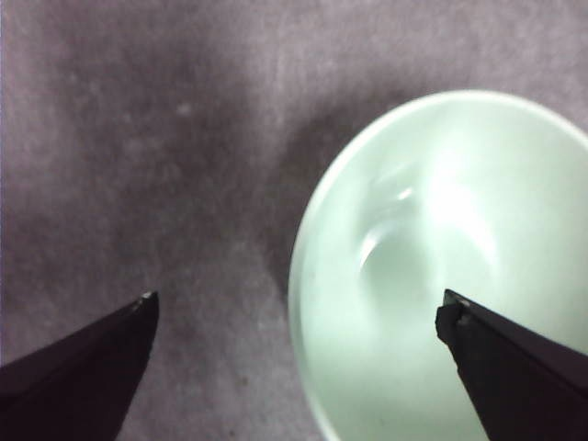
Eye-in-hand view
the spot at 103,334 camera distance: 101 mm
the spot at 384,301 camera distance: 186 mm
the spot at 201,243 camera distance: 176 mm
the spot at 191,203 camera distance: 178 mm
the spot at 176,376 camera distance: 166 mm
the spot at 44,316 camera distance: 159 mm
